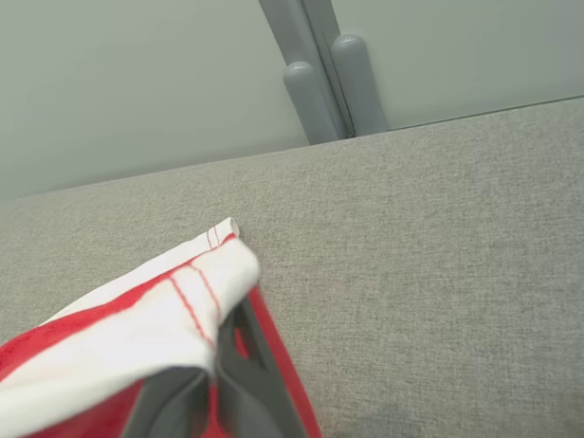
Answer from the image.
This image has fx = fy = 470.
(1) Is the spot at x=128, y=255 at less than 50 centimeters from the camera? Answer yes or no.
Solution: Yes
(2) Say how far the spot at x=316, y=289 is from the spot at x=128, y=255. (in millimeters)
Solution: It comes to 135 millimeters.
